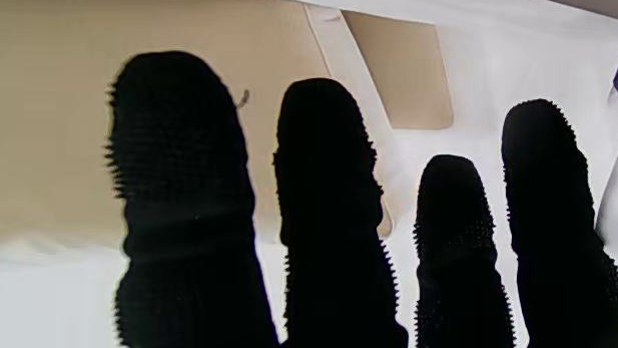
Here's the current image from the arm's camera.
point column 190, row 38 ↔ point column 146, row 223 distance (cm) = 40.8
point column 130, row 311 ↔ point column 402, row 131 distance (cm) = 41.4
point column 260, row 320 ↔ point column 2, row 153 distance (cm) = 39.0
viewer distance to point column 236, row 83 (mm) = 470
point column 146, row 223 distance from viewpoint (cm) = 8.8
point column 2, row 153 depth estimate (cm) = 42.8
